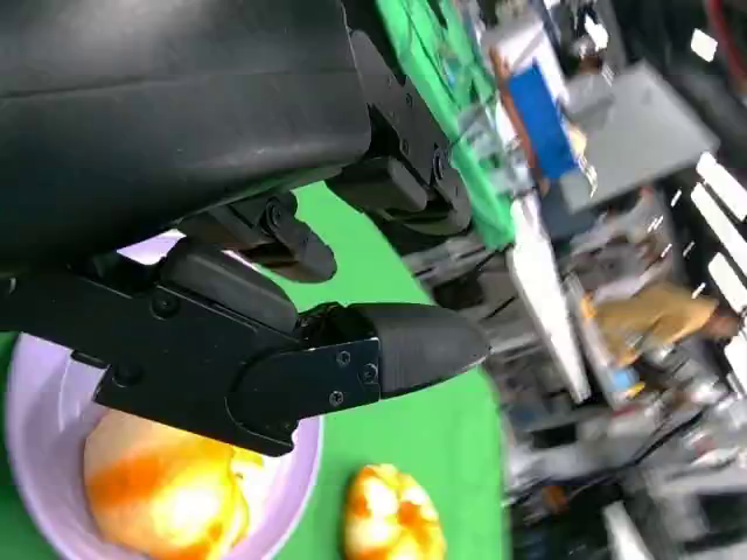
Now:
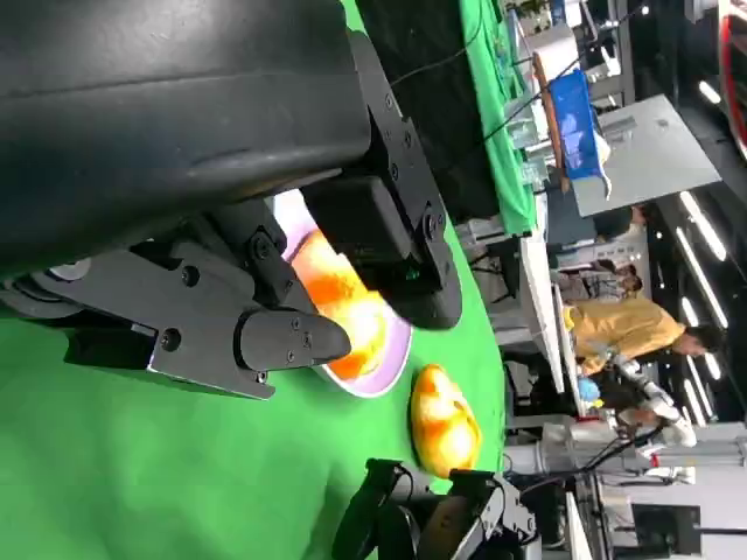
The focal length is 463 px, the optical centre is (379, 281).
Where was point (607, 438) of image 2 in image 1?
[647, 430]
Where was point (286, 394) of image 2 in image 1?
out of view
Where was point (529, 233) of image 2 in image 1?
[513, 245]
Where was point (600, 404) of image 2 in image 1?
[639, 388]
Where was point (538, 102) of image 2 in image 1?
[498, 103]
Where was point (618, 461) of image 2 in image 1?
[663, 453]
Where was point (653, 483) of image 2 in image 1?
[706, 469]
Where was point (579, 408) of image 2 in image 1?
[611, 403]
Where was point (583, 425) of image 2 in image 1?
[618, 419]
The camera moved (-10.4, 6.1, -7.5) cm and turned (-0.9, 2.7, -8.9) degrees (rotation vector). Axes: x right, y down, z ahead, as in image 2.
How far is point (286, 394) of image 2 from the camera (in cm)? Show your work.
Match in image 1: out of view, so can't triangulate
Estimated depth ≈ 26.8 cm
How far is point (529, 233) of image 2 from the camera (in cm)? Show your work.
Match in image 1: (513, 245)
Lens distortion: small
Without the rotation = (513, 245) rotated by (0.9, -2.7, 8.9) degrees = (494, 257)
Shift in x = 494 - 529 = -35 px
Pixels from centre = 494 - 379 = 115 px
Depth = (focal length * move right - pixels from centre * move ahead) / shift = (463 * (-10.4) - 115 * (-7.5)) / (-35) = (-4815.2 - (-862.5)) / (-35) = -3952.7 / (-35) = 112.9 cm
